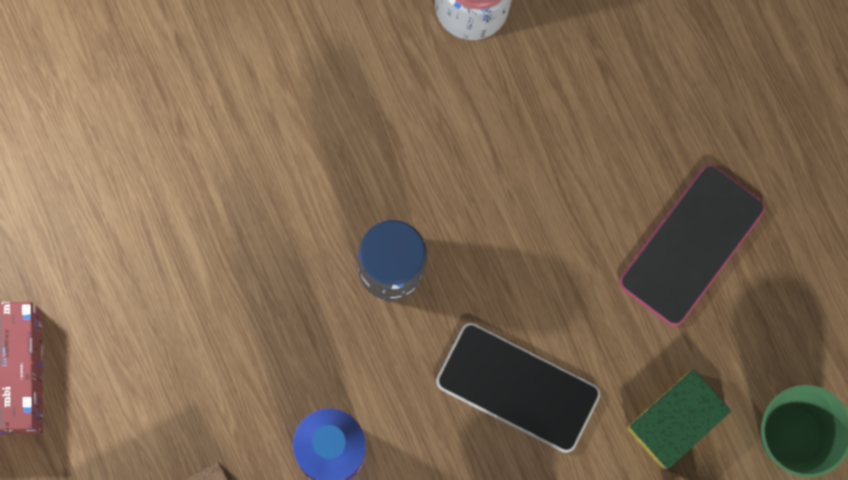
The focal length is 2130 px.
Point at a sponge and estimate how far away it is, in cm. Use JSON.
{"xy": [679, 419], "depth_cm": 208.3}
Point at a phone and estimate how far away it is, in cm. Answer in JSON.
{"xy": [518, 387], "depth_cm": 210.1}
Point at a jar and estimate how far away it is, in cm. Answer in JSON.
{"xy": [392, 260], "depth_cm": 200.6}
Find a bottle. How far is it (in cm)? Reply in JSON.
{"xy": [329, 445], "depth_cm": 192.8}
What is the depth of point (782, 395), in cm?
204.1
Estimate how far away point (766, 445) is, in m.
2.033
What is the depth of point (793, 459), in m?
2.103
